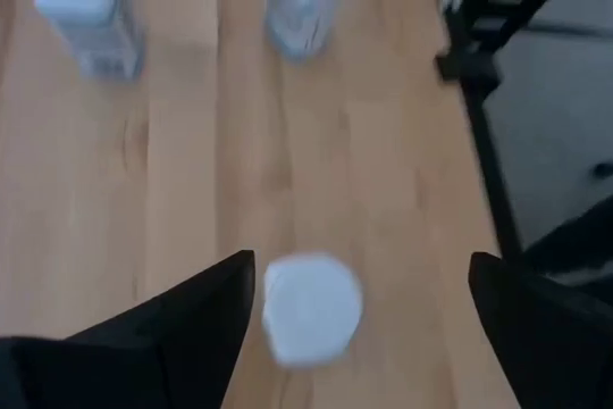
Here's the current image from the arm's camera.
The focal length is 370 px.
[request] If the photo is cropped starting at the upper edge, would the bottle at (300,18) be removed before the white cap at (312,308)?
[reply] Yes.
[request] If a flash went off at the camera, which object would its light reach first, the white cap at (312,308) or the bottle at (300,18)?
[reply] The white cap.
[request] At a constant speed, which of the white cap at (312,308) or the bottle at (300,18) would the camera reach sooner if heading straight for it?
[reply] The white cap.
